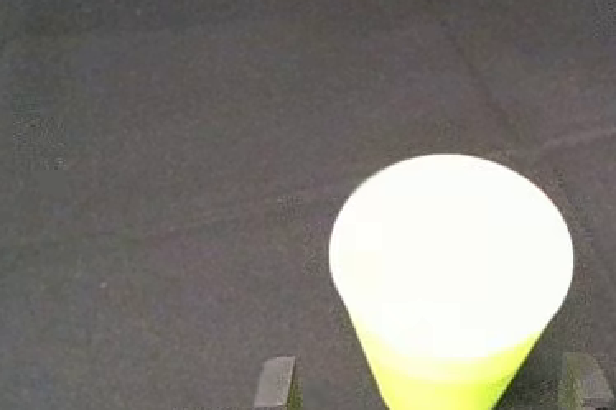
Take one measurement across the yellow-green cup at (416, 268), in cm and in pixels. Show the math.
True size ≈ 6.0 cm
Edge pixels: (338, 217), (532, 345)
Size in pixels = √((532 − 338)² + (345 − 217)²) = 232 px
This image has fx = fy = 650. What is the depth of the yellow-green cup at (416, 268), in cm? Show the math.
Depth = focal length × true size ÷ size in pixels = 650 × 6.0 ÷ 232 = 16.8 cm
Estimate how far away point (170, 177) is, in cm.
29.6
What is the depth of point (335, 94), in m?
0.331
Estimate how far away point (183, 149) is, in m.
0.308
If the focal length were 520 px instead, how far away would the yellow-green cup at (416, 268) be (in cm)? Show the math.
Depth = focal length × true size ÷ size in pixels = 520 × 6.0 ÷ 232 = 13.4 cm
